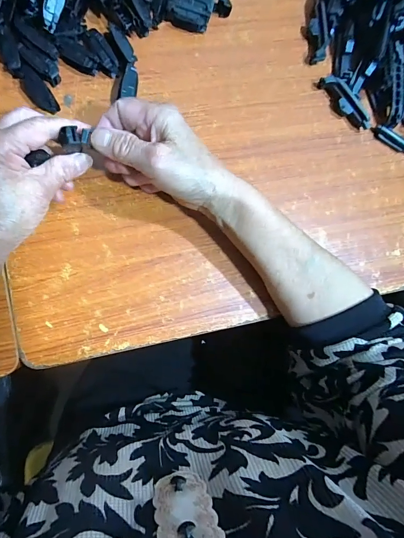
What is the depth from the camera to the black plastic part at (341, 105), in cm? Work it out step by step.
Edges: (324, 77), (367, 129)
True size parallel to the image plane ≈ 7.8 cm
Size in the image = √((367 - 324)² + (129 - 77)²) = 67 px
Focal length ≈ 320 px
Distance from the camera = focal length · true size / size in the image = 320 · 7.8 / 67 = 37.3 cm
